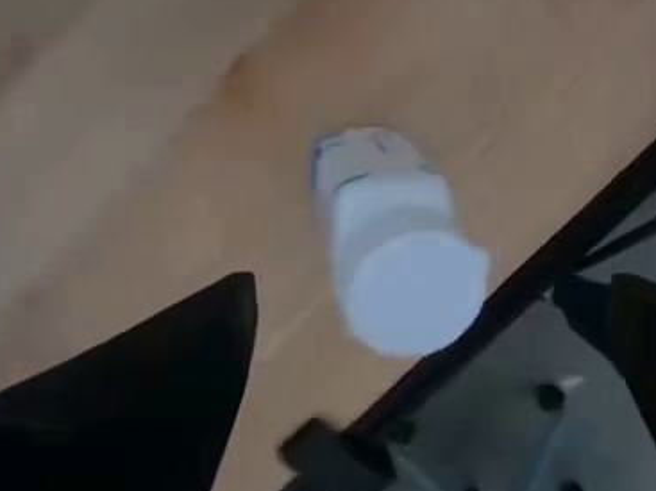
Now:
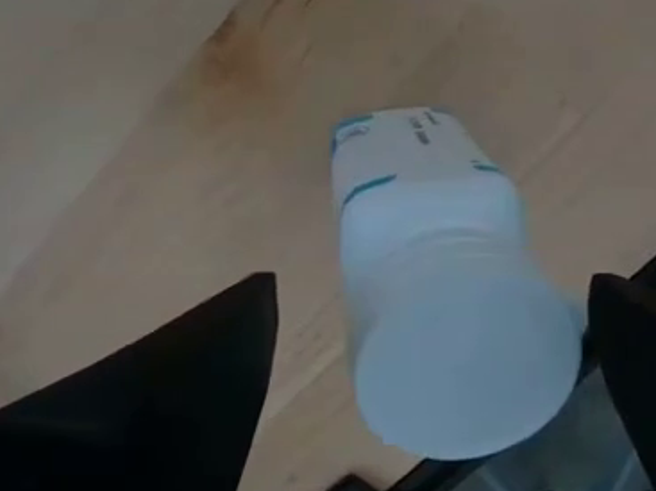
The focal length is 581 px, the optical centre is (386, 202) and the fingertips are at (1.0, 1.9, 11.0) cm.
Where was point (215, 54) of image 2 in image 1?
[230, 81]
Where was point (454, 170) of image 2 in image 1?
[406, 171]
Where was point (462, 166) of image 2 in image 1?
[411, 168]
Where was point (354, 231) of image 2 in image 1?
[343, 209]
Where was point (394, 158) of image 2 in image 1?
[364, 161]
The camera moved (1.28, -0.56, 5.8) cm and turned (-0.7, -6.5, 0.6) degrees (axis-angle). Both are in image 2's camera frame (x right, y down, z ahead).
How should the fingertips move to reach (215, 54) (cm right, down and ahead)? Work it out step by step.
Match in image 1: (230, 81)
Lens distortion: small
With the camera's turn undone = (230, 81) rotated by (0.7, 6.5, -0.6) degrees = (297, 78)
Parallax in x = 297 - 215 = 82 px
Pixels from centre = 297 - 386 = -89 px
Depth = (focal length × move right - pixels from centre × move ahead) / parallax = (581 × 1.28 - (-89) × 5.8) / 82 = (743.68 - (-516.2)) / 82 = 1259.88 / 82 = 15.4 cm
Right of the camera = (x - centre x) × depth / focal length = (215 - 386) × 15.4 / 581 = -4.5 cm
Down from the camera = (y - centre y) × depth / focal length = (54 - 202) × 15.4 / 581 = -3.9 cm
Offset = (right, down, depth) - fingertips = (-4.5, -3.9, 15.4) - (1.0, 1.9, 11.0) = (-5.5, -5.8, 4.4) cm
Between the fingers? no
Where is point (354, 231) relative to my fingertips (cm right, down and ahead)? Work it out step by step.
Match in image 1: (343, 209)
Lens distortion: small
With the camera's turn undone = (343, 209) rotated by (0.7, 6.5, -0.6) degrees = (409, 202)
Parallax in x = 409 - 354 = 55 px
Pixels from centre = 409 - 386 = 23 px
Depth = (focal length × move right - pixels from centre × move ahead) / parallax = (581 × 1.28 - 23 × 5.8) / 55 = (743.68 - 133.4) / 55 = 610.28 / 55 = 11.1 cm
Right of the camera = (x - centre x) × depth / focal length = (354 - 386) × 11.1 / 581 = -0.6 cm
Down from the camera = (y - centre y) × depth / focal length = (231 - 202) × 11.1 / 581 = 0.6 cm
Offset = (right, down, depth) - fingertips = (-0.6, 0.6, 11.1) - (1.0, 1.9, 11.0) = (-1.6, -1.3, 0.1) cm
Between the fingers? maybe
